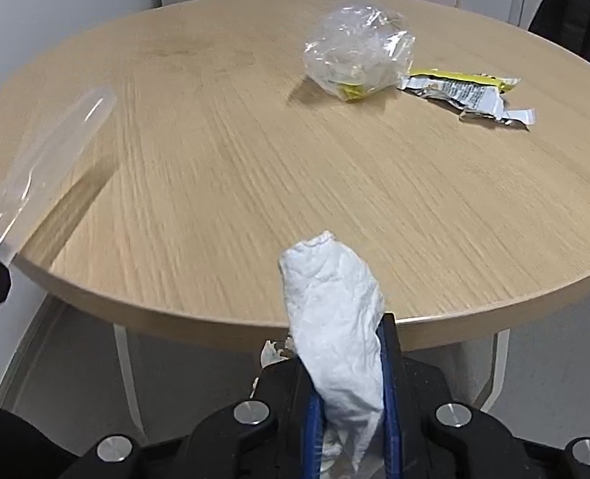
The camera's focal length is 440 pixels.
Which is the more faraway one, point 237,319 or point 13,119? point 13,119
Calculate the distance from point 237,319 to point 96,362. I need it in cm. 97.6
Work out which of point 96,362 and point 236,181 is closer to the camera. point 236,181
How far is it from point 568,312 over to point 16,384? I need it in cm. 149.4
